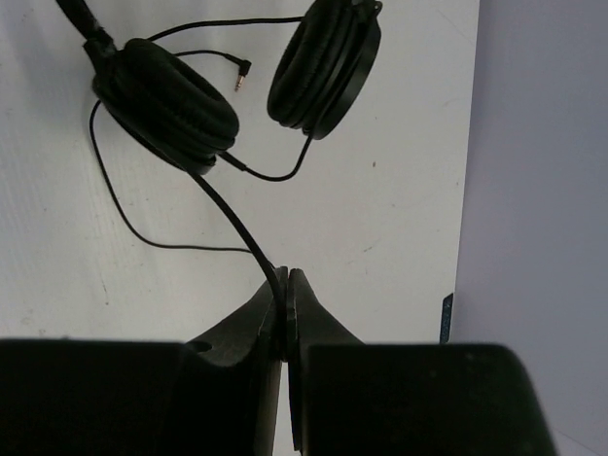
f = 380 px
> Tell me: the plug located at column 239, row 80 or the point at column 405, row 182, which is nearer the camera?
The plug located at column 239, row 80.
> Compute the depth of the point at column 254, row 318 in camera coordinates. (in inches) Roughly is fine. Say it as you would aloud.
Four inches.
> Say the depth of the point at column 17, row 293. (in inches) Roughly is fine. Say it as you would aloud.
Eleven inches.
> How far off is the point at column 563, row 243 from whoever took this picture (inches)? Roughly is fine. Say it as you would aloud.
Twenty-one inches.
> Estimate the distance from the camera to the point at column 499, row 105. (in inches) Roughly is fine. Say it as you would aloud.
Twenty-two inches.
> Compute the depth of the point at column 543, row 272 in camera coordinates. (in inches) Roughly is fine. Say it as you would aloud.
Twenty-two inches.
